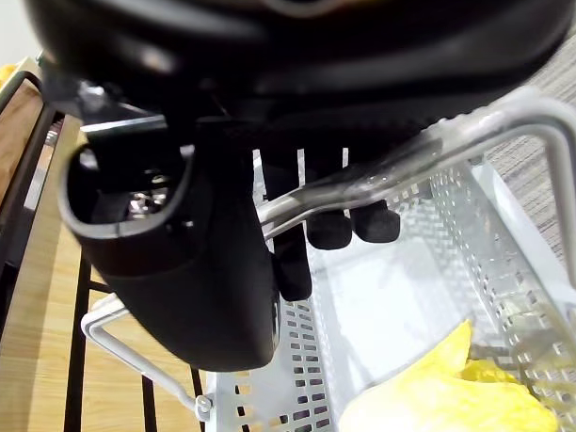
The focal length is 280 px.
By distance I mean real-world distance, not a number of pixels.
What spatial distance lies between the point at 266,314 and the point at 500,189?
18.2 cm

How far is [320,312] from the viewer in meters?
0.396

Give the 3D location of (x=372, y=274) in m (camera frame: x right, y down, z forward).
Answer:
(0.113, 0.079, 0.382)

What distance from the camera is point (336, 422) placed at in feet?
1.063

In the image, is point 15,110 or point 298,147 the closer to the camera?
point 298,147

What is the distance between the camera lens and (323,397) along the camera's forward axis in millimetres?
330

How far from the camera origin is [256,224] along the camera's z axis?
0.256ft

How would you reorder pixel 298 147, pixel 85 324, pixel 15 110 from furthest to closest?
1. pixel 15 110
2. pixel 85 324
3. pixel 298 147

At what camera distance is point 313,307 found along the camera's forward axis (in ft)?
1.320

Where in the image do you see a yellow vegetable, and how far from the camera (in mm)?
(443,402), 244 mm

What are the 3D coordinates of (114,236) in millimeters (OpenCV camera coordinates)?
(-30, 4, 50)

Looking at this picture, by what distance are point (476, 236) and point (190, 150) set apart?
27.1 centimetres

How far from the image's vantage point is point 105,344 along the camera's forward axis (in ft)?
0.591

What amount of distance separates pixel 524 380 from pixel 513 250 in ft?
0.448

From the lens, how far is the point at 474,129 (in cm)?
6.8

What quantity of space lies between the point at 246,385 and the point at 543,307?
231mm

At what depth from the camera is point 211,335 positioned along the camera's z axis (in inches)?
2.89

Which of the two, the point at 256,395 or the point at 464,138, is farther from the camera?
the point at 256,395
